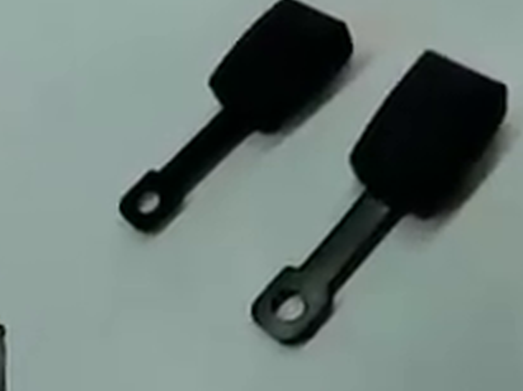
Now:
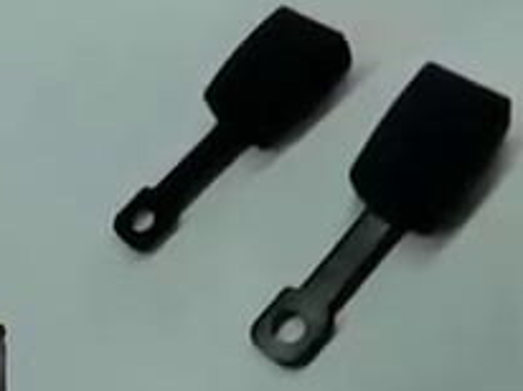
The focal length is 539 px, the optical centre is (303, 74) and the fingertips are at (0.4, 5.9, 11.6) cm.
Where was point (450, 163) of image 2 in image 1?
[448, 148]
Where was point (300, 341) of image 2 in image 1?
[300, 319]
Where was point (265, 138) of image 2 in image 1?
[268, 123]
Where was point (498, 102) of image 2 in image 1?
[495, 89]
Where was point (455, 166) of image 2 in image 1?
[453, 151]
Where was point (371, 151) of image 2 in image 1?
[371, 135]
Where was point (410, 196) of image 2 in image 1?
[408, 180]
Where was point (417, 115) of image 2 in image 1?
[416, 101]
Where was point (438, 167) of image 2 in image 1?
[436, 151]
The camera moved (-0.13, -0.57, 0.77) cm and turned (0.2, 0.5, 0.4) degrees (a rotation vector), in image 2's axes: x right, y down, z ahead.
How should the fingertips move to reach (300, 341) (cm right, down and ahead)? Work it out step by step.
Same point in image 1: (300, 319)
Lens distortion: too large to triangulate
Depth ~ 20.9 cm
Right of the camera ~ -0.1 cm
Down from the camera ~ 11.3 cm
From the fingertips = (right, down, depth) - fingertips = (-0.1, 11.3, 20.9) - (0.4, 5.9, 11.6) = (-0.5, 5.4, 9.3) cm
Between the fingers? no
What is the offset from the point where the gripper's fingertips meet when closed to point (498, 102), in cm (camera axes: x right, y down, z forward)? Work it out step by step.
Same point in image 1: (495, 89)
Lens distortion: too large to triangulate
Depth ~ 24.1 cm
Right of the camera ~ 9.2 cm
Down from the camera ~ 1.3 cm
From the fingertips = (right, down, depth) - fingertips = (9.2, 1.3, 24.1) - (0.4, 5.9, 11.6) = (8.8, -4.6, 12.5) cm
Between the fingers? no
